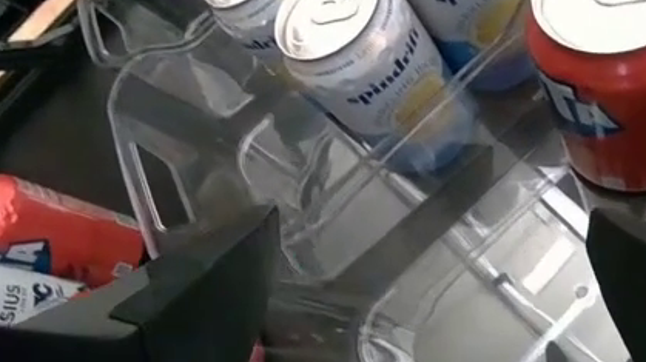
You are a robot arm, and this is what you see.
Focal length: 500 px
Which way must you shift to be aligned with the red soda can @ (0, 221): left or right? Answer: Left.
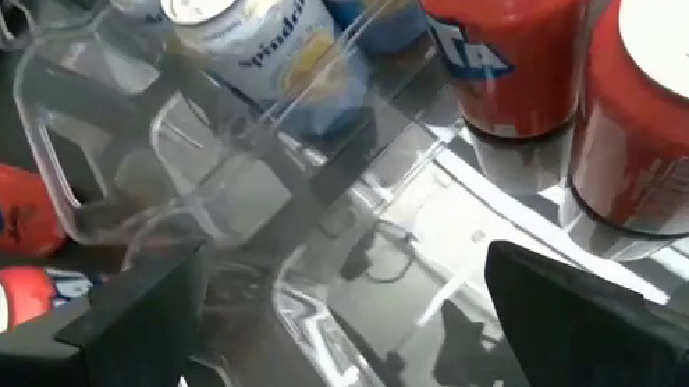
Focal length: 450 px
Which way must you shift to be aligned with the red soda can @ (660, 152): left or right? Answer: Right.
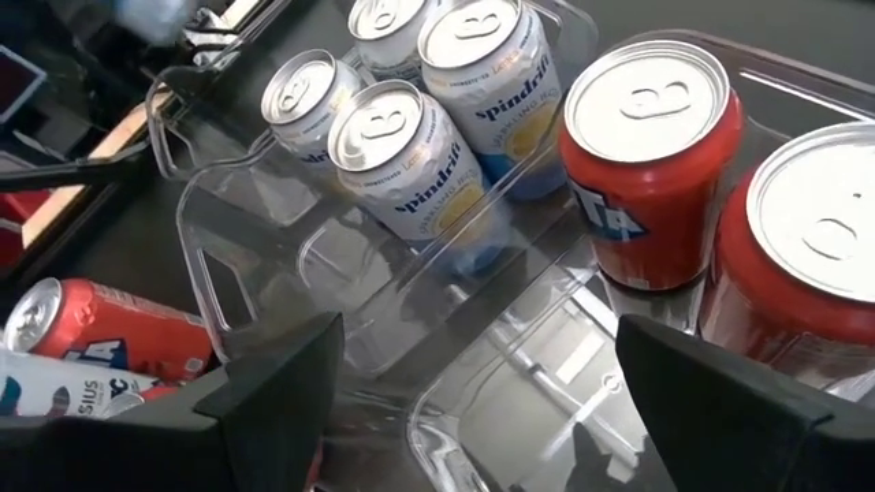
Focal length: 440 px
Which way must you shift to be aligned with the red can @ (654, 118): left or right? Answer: Right.
